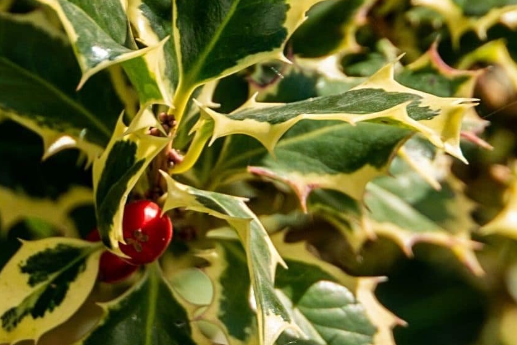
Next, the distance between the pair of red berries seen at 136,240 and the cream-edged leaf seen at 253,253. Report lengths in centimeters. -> 2.7 centimeters
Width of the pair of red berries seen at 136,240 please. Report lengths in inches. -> 0.5 inches
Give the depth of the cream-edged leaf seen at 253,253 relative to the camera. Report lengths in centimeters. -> 19.9 centimeters
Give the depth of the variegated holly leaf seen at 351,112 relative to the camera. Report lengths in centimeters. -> 19.5 centimeters
